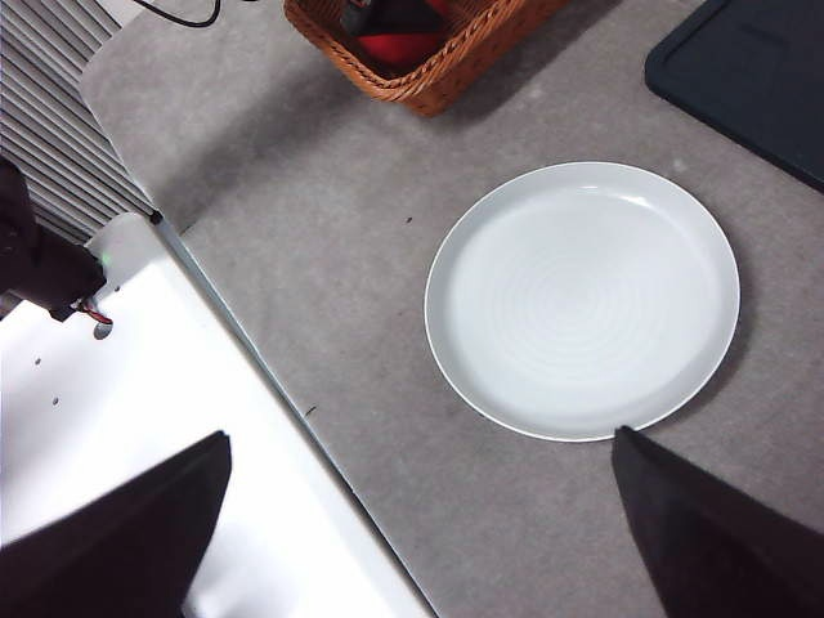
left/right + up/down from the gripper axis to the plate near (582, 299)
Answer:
0.101 m right; 0.056 m down
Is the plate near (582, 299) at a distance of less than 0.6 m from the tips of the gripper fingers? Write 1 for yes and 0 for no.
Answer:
1
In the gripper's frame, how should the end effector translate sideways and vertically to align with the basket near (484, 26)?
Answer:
0.043 m right; 0.107 m up
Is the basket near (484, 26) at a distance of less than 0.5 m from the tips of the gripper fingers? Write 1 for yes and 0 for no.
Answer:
1
